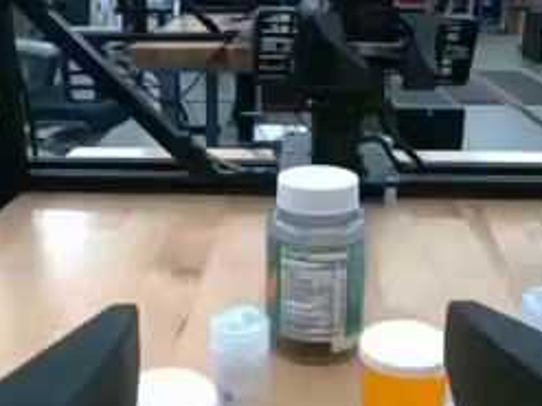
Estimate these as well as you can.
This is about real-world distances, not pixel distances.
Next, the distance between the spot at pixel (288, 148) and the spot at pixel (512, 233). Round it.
about 26 cm

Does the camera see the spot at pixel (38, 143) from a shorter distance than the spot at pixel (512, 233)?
no

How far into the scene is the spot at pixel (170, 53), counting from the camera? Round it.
about 198 cm

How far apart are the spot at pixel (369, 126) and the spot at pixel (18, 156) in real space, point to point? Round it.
about 39 cm

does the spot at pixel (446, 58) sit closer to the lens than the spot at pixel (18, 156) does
yes

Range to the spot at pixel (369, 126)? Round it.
about 80 cm

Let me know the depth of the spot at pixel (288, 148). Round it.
about 80 cm

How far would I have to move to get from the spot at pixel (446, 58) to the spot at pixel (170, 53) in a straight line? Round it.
about 148 cm

